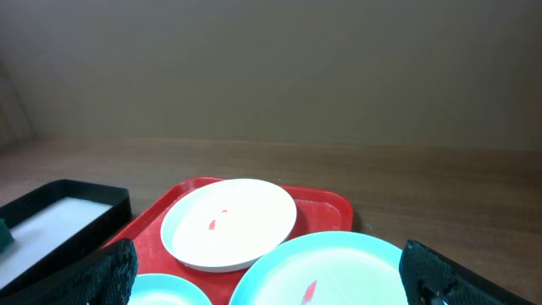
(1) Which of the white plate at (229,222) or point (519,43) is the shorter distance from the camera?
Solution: The white plate at (229,222)
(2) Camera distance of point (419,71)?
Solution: 51.5 cm
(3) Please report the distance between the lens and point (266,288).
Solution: 28.5 cm
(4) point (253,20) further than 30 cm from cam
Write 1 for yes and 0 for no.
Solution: 1
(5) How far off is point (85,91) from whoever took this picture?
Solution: 75.5 cm
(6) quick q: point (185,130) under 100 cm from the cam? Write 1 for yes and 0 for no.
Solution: 1
